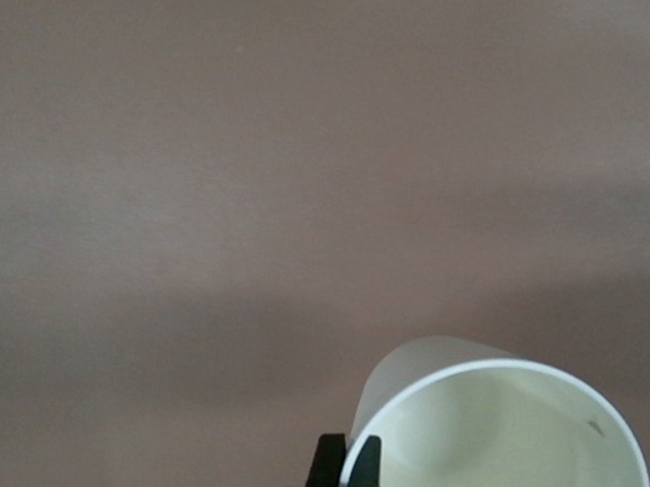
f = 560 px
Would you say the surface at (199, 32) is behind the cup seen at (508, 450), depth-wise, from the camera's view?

yes

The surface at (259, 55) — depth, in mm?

341

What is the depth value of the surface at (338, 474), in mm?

135

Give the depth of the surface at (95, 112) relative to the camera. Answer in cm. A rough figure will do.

35

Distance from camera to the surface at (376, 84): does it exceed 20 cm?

yes

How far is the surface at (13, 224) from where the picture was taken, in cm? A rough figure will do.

36

